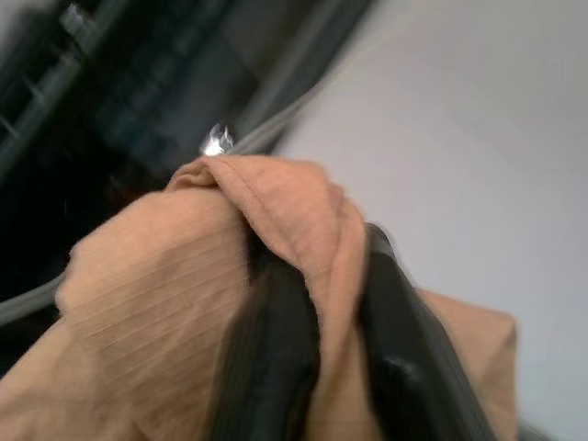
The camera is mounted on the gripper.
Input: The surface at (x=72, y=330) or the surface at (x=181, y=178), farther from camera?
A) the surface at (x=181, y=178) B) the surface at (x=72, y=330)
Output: A
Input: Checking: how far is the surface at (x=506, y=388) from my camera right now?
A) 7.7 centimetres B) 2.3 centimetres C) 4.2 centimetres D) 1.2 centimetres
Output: A
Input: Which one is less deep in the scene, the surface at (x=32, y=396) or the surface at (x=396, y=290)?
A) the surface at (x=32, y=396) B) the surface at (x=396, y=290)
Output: B
